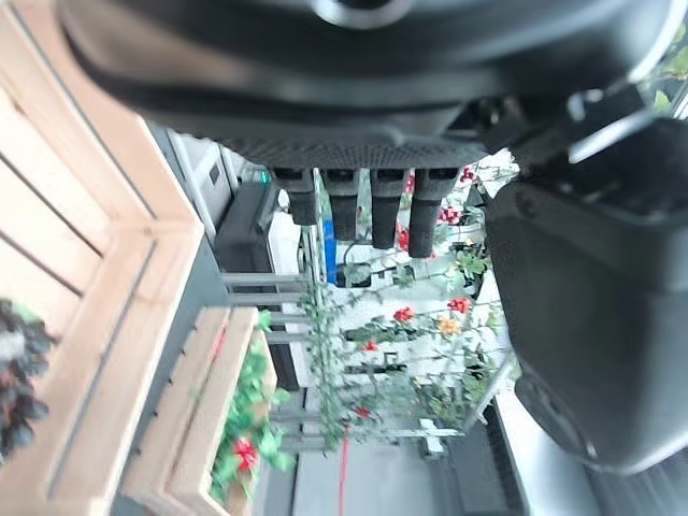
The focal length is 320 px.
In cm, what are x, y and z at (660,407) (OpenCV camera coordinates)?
(6.1, 2.9, 6.7)

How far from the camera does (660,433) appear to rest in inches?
2.72

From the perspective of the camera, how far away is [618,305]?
0.062 m

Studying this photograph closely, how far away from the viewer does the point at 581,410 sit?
0.257 ft

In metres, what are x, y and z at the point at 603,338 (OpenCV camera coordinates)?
(0.049, 0.015, 0.067)

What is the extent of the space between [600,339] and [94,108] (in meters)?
0.501

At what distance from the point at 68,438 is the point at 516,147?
0.503 m

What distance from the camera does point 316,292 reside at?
4.164 ft

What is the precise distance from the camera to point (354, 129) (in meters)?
0.061

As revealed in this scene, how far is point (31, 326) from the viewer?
317 mm

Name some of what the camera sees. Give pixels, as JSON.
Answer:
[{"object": "grapes", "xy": [15, 376]}]

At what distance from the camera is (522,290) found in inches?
3.13

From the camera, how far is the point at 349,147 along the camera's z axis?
71 mm

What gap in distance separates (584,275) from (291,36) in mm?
66

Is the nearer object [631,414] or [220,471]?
[631,414]

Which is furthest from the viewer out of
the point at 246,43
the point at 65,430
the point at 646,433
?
the point at 65,430

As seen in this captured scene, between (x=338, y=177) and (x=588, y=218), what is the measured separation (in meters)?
0.094

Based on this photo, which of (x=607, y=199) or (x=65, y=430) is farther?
(x=65, y=430)
